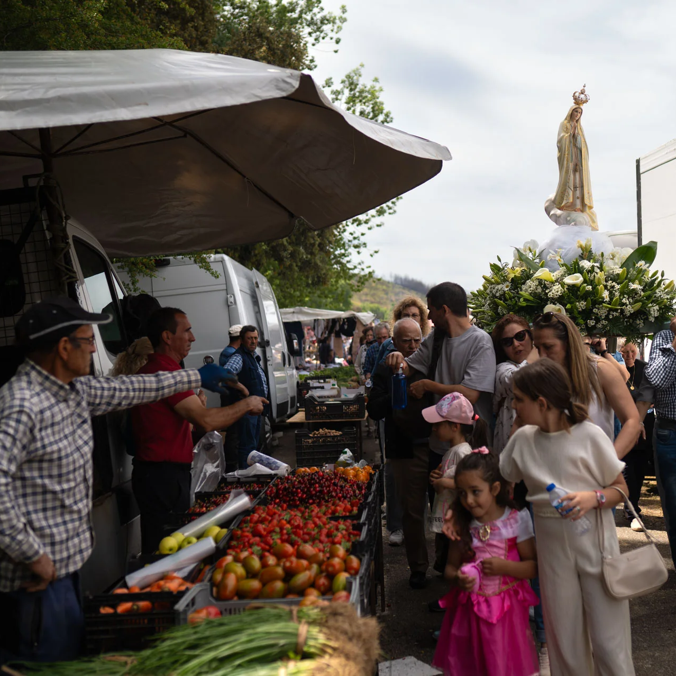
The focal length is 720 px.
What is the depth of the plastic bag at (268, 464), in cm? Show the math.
Edge pixels: (247, 456), (289, 469)
Actual span ≈ 35.2 cm
Span in the image = √((289 - 247)² + (469 - 456)²) = 44 px
Depth = focal length × actual span / span in the image = 720 × 35.2 / 44 = 576.0 cm
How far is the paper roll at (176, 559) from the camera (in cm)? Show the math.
Edge pixels: (128, 587), (216, 544)
Actual span ≈ 43.0 cm
Span in the image = √((216 - 128)² + (587 - 544)²) = 98 px
Depth = focal length × actual span / span in the image = 720 × 43.0 / 98 = 315.9 cm
